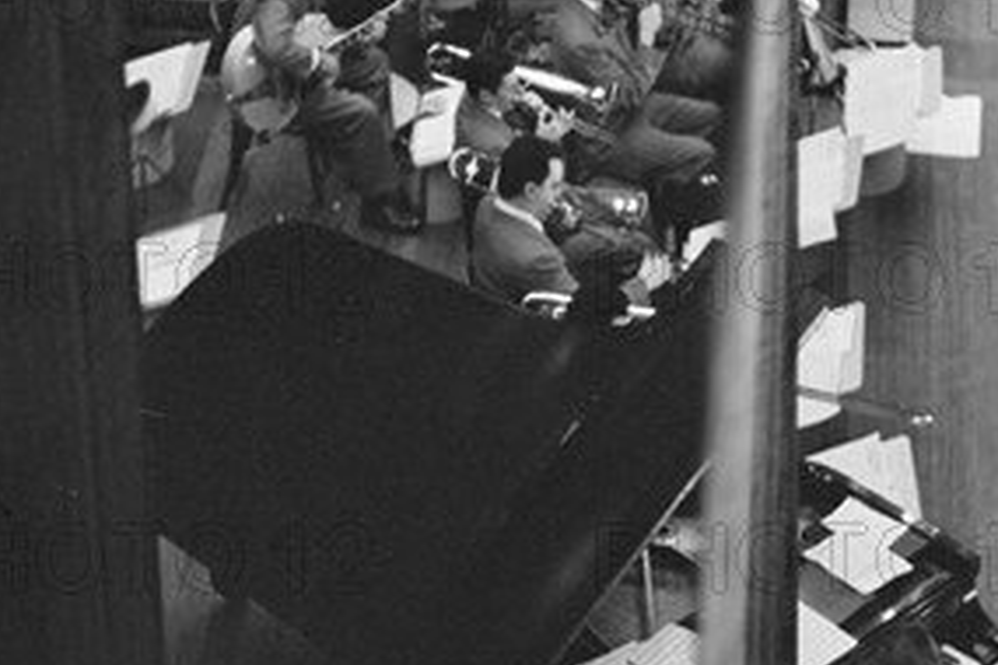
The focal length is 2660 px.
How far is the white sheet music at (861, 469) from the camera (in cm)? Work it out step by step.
Edges: (815, 453), (919, 519)
Real span: about 37.0 cm
Span in pixels = sqrt((919 - 815)^2 + (519 - 453)^2) = 123 px
Distance from the camera = focal length * real span / span in pixels = 2660 * 37.0 / 123 = 800.2 cm
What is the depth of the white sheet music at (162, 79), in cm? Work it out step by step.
Edges: (125, 73), (204, 73)
Real span: about 27.3 cm
Span in pixels = 204 - 125 = 79 px
Distance from the camera = focal length * real span / span in pixels = 2660 * 27.3 / 79 = 919.2 cm
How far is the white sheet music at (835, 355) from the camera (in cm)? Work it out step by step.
Edges: (830, 308), (830, 398)
Real span: about 27.5 cm
Span in pixels = 398 - 308 = 90 px
Distance from the camera = focal length * real span / span in pixels = 2660 * 27.5 / 90 = 812.8 cm
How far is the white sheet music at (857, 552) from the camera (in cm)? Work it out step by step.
Edges: (822, 521), (908, 572)
Real span: about 27.2 cm
Span in pixels = sqrt((908 - 822)^2 + (572 - 521)^2) = 100 px
Distance from the camera = focal length * real span / span in pixels = 2660 * 27.2 / 100 = 723.5 cm
